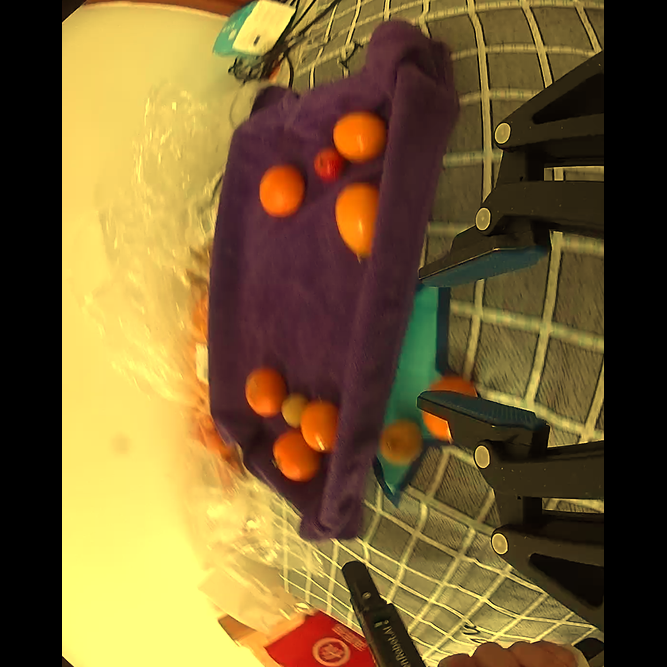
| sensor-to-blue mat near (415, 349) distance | 6.8 inches |
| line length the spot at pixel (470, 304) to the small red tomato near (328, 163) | 5.2 inches |
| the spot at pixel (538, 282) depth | 4.6 inches |
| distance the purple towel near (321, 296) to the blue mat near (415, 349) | 3.2 inches |
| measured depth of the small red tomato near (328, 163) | 7.1 inches |
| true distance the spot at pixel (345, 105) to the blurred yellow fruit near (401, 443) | 9.0 inches |
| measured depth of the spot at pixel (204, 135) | 11.8 inches |
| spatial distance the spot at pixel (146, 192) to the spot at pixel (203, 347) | 8.4 inches |
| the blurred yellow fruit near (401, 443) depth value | 6.6 inches |
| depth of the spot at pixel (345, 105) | 6.4 inches |
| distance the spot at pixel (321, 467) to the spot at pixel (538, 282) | 8.3 inches |
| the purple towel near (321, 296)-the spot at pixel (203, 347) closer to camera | The purple towel near (321, 296) |
